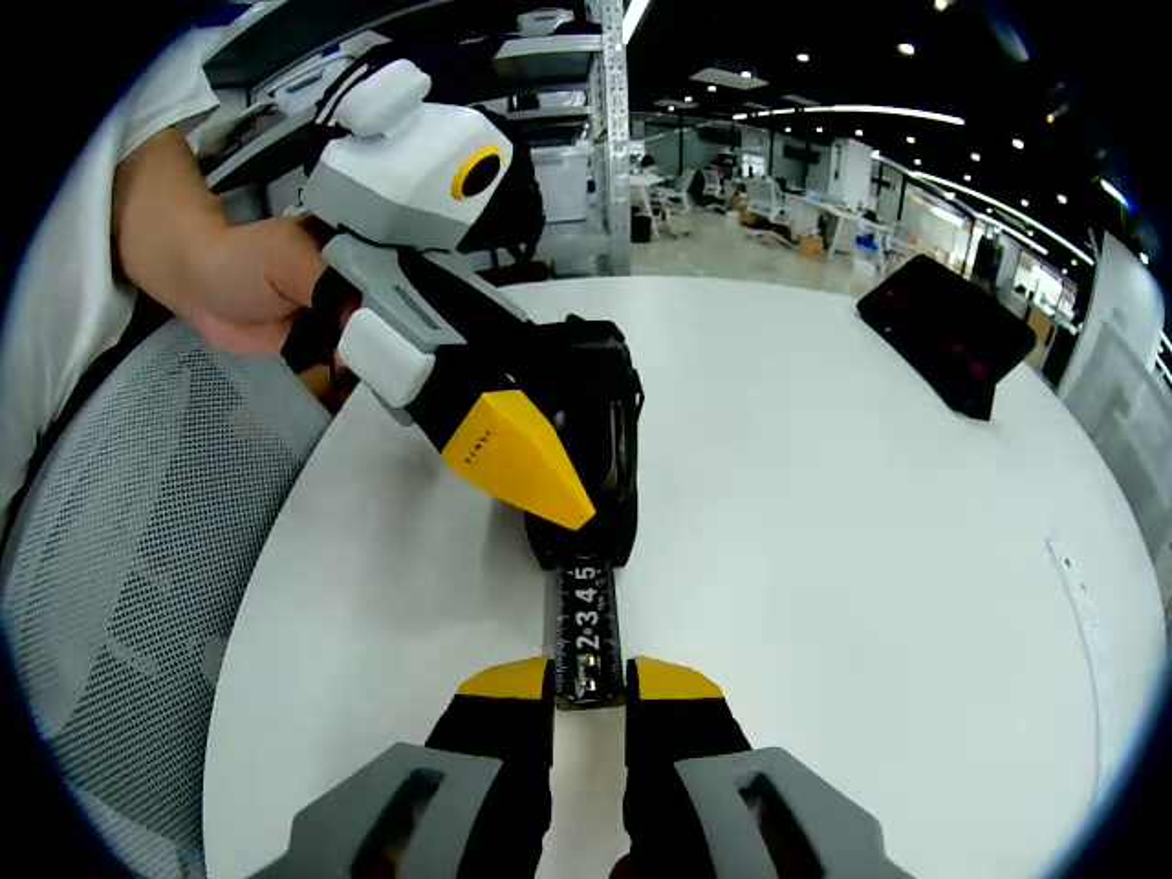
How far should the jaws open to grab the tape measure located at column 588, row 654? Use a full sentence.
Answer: The tape measure located at column 588, row 654 is roughly 2.1 cm across.
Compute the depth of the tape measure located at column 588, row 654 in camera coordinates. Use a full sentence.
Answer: The camera is separated from the tape measure located at column 588, row 654 by 11.5 cm.
